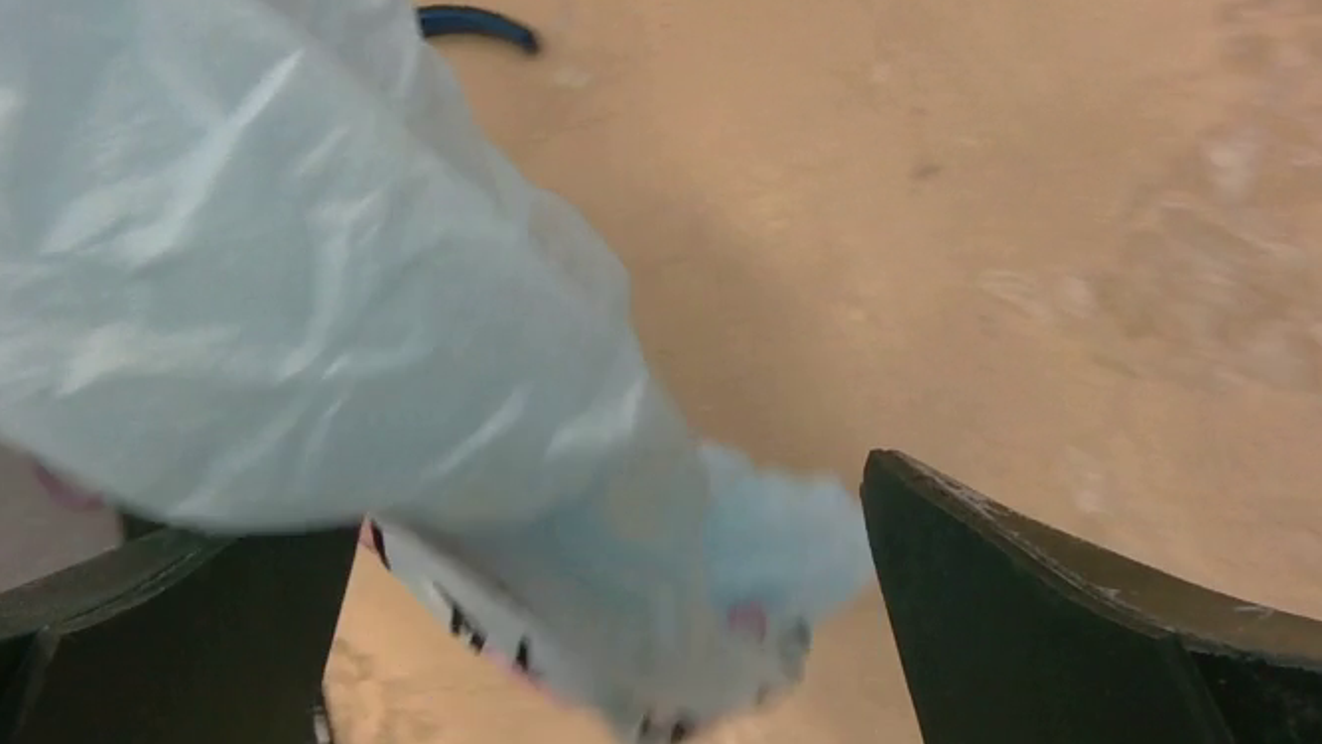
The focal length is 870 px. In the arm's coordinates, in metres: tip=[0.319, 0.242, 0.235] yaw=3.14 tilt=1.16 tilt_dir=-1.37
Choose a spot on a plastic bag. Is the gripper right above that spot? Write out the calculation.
Plastic bag: pixel (153, 215)
Spot straight below the gripper: (612, 479)
Offset right in the image ≈ -0.011 m
Offset up in the image ≈ 0.016 m
Image right, in the arm's axes = (cos(yaw), sin(yaw)) = (cos(3.14), sin(3.14)) = (-1.000, 0.002)
Image up, in the arm's axes = (-sin(yaw), cos(yaw)) = (-0.002, -1.000)
Move = offset right · image right + offset up · image up = -0.011 · (-1.000, 0.002) + 0.016 · (-0.002, -1.000) = (0.011, -0.016) m
Goal = tip + move = (0.319, 0.242) + (0.011, -0.016) = (0.330, 0.226) m
Length of the move = √(0.011² + (-0.016)²) = 0.019 m
Lined up (within 0.02 m)? 0.019 < 0.02, so yes
